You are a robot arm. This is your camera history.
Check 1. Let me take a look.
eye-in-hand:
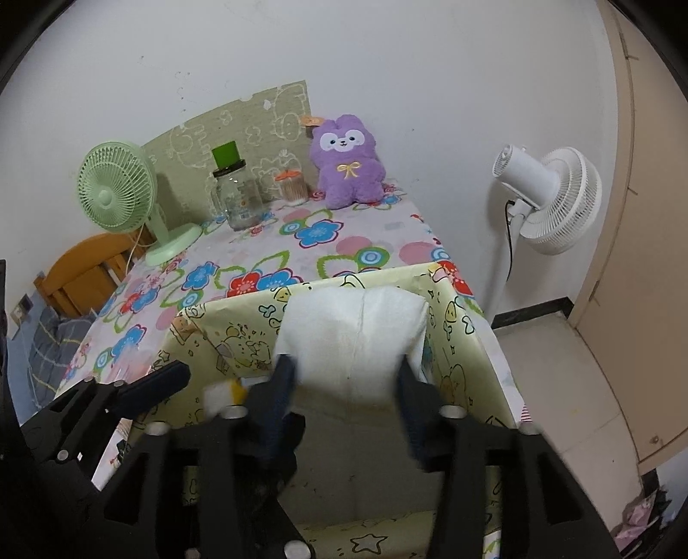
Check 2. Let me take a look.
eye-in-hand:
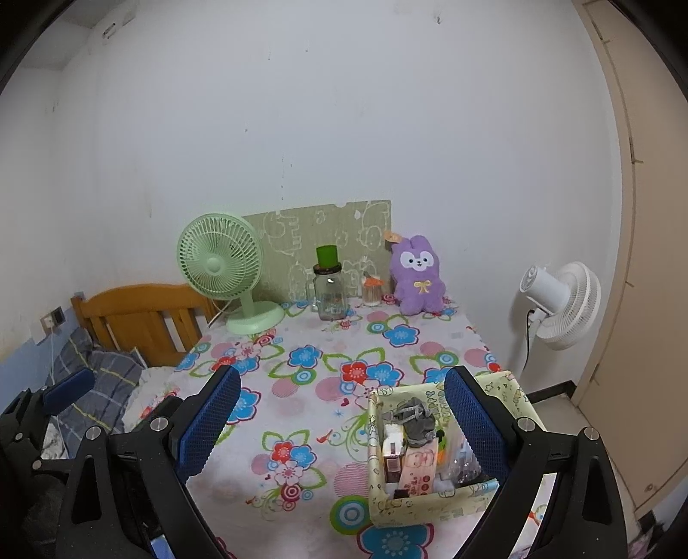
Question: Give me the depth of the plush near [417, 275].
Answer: 652 mm.

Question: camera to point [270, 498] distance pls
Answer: Looks like 257 mm.

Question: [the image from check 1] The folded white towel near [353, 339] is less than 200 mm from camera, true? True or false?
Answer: true

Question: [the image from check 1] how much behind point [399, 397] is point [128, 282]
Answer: It's 396 mm farther away.

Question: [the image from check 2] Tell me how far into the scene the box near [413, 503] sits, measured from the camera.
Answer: The box near [413, 503] sits about 165 mm away.

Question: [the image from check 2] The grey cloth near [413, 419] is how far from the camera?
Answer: It's 258 mm away.

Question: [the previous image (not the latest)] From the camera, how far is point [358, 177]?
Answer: I'd estimate 466 mm.

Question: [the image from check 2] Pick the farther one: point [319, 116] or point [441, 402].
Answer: Point [319, 116] lies farther out.

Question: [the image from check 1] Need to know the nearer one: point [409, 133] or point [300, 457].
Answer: It looks like point [300, 457] is nearer.

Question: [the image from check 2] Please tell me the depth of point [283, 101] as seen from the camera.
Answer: Roughly 583 mm.

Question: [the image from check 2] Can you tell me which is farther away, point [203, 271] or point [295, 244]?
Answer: Point [295, 244] is the farther one.

